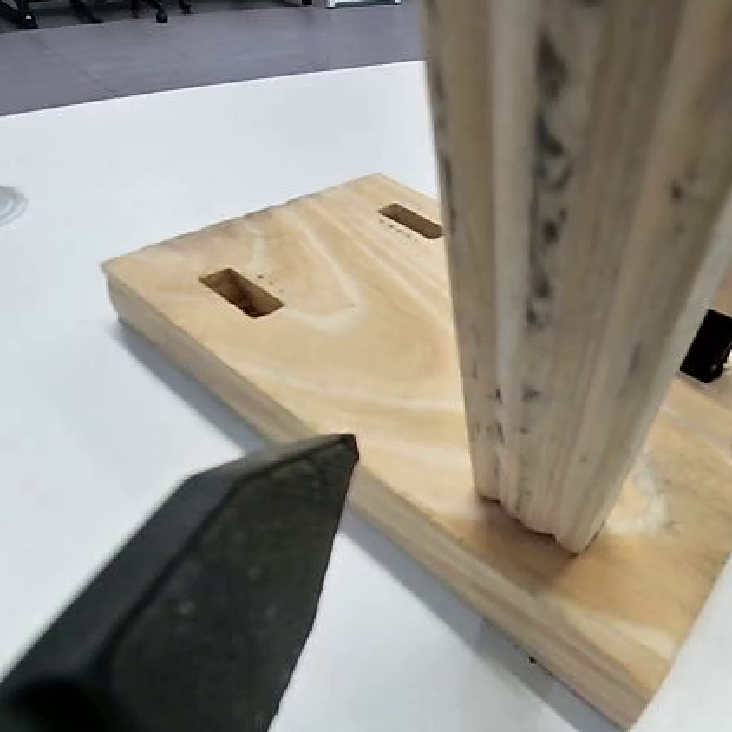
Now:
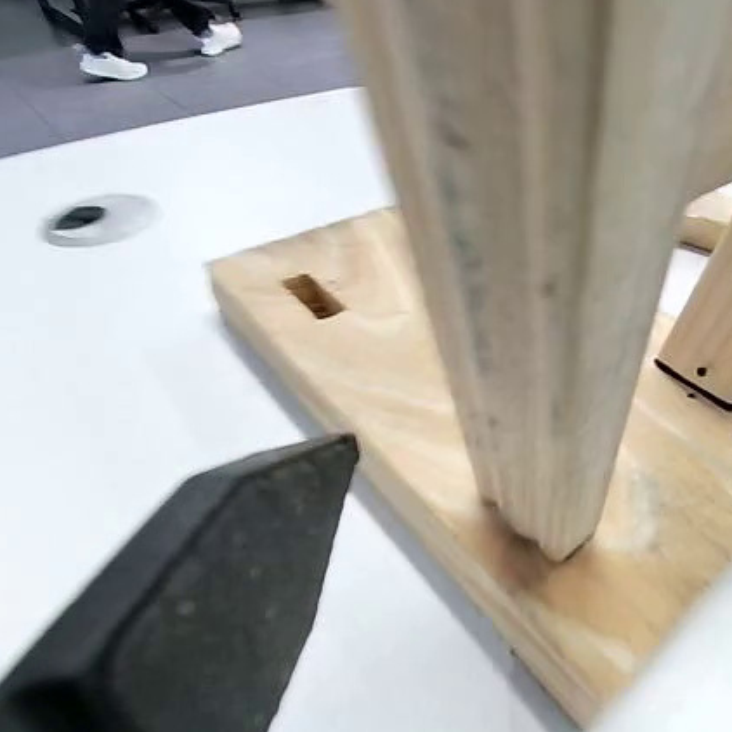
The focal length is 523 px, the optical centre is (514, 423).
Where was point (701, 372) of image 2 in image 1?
moved
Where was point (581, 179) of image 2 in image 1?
moved
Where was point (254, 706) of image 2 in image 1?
on the gripper
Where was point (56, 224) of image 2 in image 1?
out of view
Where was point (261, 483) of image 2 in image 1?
on the gripper
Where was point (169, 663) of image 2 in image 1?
on the gripper
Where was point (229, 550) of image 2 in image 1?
on the gripper
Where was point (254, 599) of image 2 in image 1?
on the gripper
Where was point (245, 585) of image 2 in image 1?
on the gripper
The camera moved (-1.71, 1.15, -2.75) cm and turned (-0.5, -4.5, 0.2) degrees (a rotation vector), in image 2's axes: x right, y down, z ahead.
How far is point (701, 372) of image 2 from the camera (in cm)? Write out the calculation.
Match in image 1: it moved, so can't triangulate
Estimated depth ≈ 20.6 cm
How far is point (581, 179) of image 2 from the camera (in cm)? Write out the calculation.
Match in image 1: it moved, so can't triangulate
Estimated depth ≈ 6.0 cm
